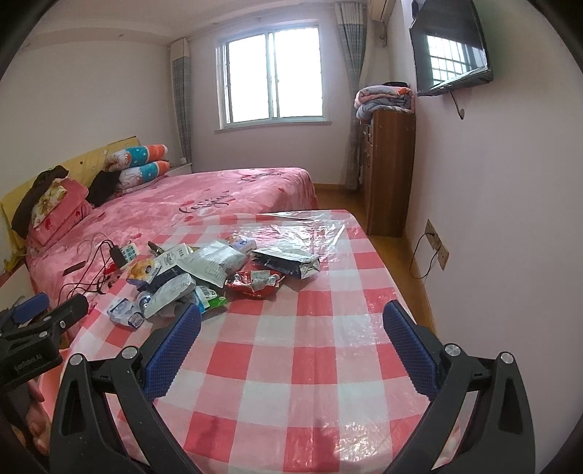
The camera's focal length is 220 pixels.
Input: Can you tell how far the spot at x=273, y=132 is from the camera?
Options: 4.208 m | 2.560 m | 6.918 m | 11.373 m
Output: 2.560 m
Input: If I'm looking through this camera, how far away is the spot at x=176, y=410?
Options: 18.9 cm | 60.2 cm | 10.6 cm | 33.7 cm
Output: 18.9 cm
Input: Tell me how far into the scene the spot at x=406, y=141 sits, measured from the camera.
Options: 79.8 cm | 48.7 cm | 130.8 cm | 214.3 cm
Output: 130.8 cm
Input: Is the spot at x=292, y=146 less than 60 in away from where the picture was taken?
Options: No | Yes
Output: No
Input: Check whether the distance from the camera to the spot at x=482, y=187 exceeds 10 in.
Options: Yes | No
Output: Yes
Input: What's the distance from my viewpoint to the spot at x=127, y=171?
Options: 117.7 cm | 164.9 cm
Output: 164.9 cm
